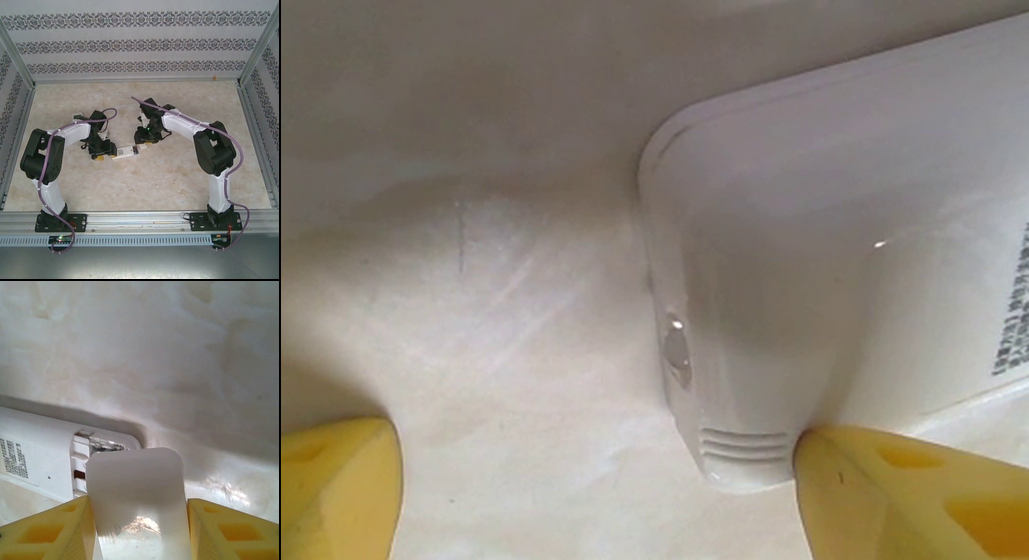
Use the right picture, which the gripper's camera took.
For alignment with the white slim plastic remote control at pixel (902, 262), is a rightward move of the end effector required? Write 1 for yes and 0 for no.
1
